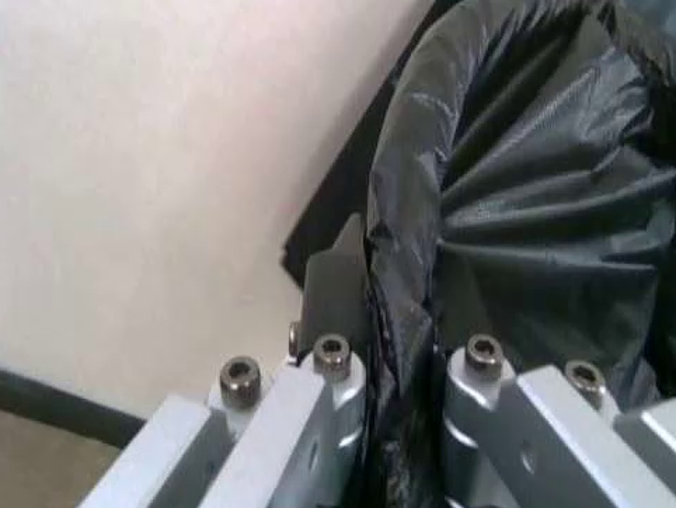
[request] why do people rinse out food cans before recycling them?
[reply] rinsing gets rid of leftover food that could smell, attract pests or dirty the other recyclables.
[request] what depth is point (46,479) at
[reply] 50.0 centimetres
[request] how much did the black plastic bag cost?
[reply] i can't tell what the bag cost from a photo.
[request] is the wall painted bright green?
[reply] no, it's off-white.
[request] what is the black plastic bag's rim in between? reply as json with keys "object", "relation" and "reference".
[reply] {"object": "rim of the black plastic bag", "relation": "between", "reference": "the two gripper fingers"}
